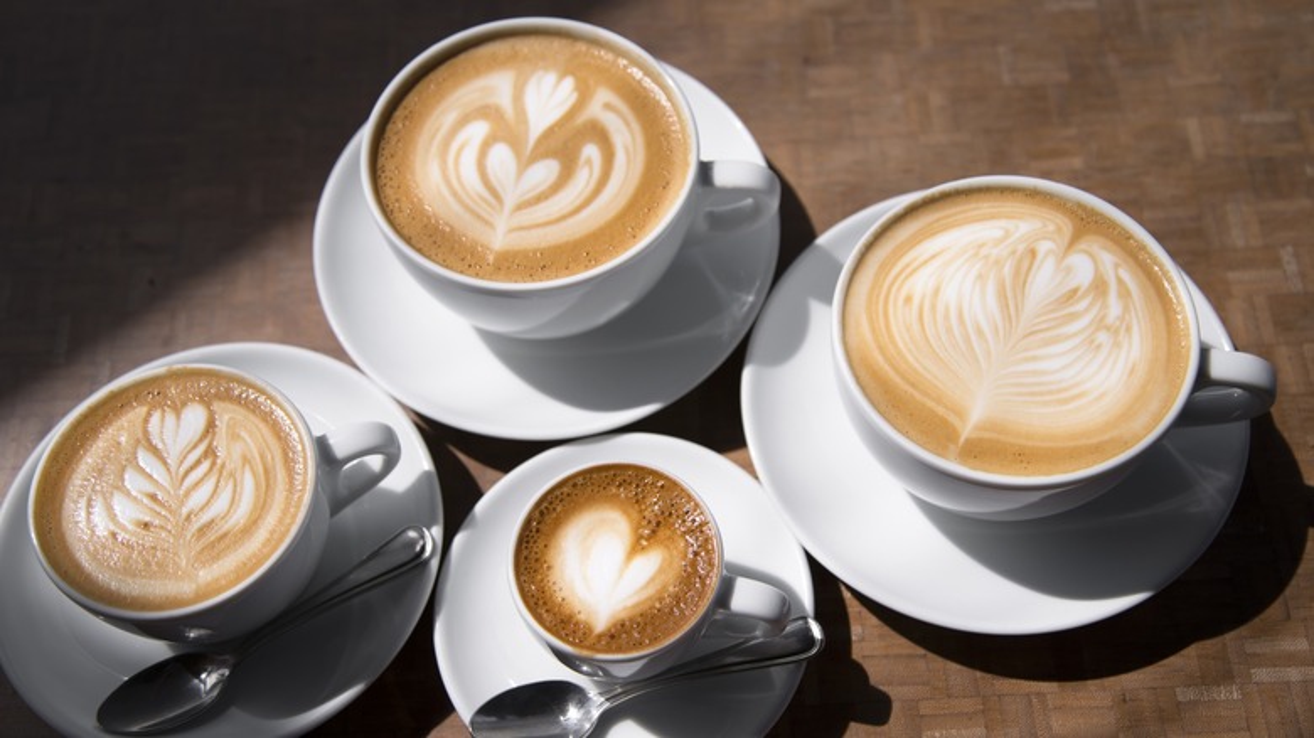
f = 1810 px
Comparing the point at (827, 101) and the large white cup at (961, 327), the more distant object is the point at (827, 101).
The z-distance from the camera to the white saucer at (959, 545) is 22.9 inches.
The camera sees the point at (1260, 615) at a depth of 23.6 inches.
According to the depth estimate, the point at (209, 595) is 21.7 inches from the camera.
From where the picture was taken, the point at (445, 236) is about 23.2 inches away.
